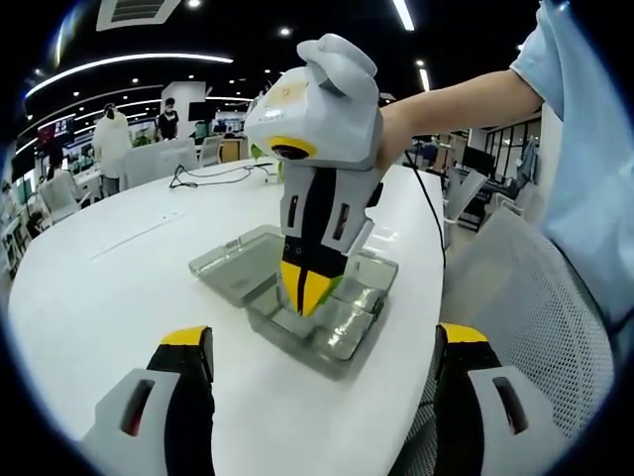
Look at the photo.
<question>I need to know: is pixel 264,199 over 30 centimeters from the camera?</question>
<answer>yep</answer>
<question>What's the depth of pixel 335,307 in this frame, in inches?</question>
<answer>9.9</answer>
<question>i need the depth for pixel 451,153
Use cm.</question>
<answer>418.8</answer>
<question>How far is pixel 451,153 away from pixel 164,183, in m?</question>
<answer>5.550</answer>
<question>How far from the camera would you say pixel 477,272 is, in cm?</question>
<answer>25.8</answer>
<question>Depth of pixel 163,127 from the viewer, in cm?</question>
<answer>247.7</answer>
